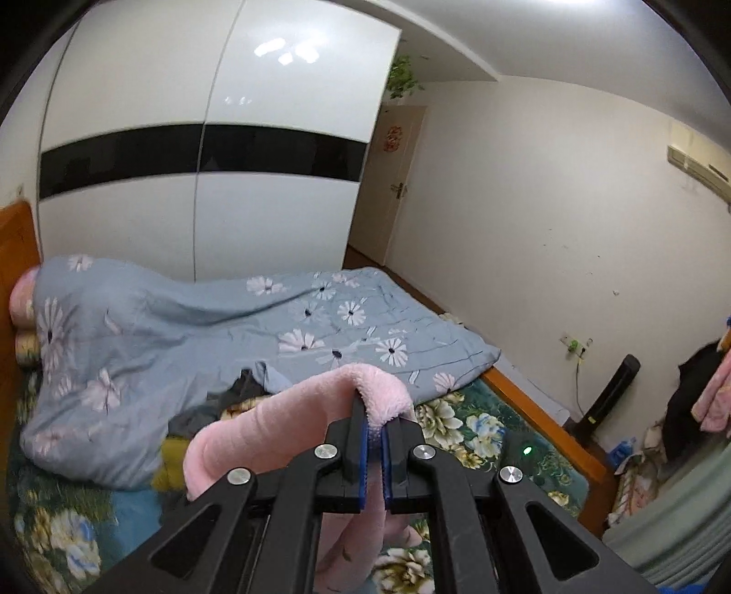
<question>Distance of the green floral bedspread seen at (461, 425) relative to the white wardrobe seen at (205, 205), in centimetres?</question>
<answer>approx. 146.3 cm</answer>
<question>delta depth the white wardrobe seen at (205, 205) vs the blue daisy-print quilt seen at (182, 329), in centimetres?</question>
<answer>approx. 33.9 cm</answer>
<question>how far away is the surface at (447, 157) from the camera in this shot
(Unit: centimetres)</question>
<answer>approx. 201.0 cm</answer>
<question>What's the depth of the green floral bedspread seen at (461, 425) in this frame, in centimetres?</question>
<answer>approx. 80.3 cm</answer>
